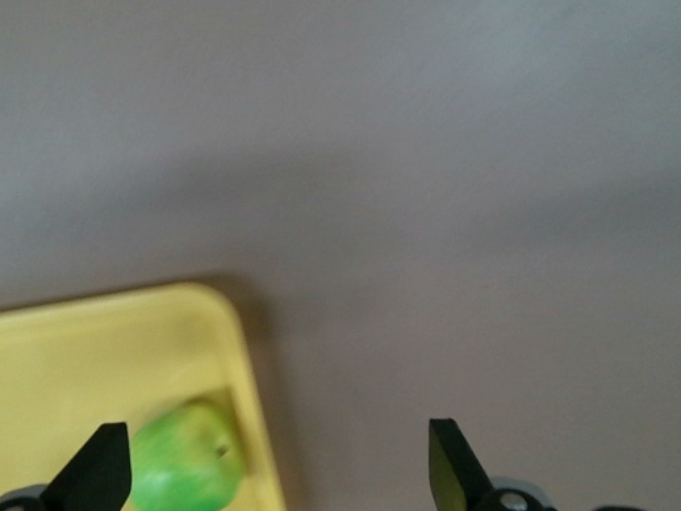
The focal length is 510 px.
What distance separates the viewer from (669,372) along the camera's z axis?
15.18 inches

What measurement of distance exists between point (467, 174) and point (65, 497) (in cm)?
29.9

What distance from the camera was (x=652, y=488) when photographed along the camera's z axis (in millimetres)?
414

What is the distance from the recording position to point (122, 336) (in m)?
0.381

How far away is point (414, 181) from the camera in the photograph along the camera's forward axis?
1.147 feet

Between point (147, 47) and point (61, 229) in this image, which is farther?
point (61, 229)

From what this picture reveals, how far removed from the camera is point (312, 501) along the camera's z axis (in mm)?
428

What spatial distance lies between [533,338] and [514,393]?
0.047m

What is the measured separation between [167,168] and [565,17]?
0.910 feet

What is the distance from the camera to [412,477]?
41.8 cm

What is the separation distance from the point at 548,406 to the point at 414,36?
11.32 inches

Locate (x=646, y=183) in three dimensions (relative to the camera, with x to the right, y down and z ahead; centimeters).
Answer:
(20.3, -4.8, 34.6)

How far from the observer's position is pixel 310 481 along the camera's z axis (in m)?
0.422

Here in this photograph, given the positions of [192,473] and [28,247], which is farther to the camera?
[28,247]

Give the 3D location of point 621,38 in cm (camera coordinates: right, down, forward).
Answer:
(17.5, -13.5, 32.1)

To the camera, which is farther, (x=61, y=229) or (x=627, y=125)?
(x=61, y=229)

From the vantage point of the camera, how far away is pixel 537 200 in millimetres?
351

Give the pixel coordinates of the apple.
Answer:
[186, 464]
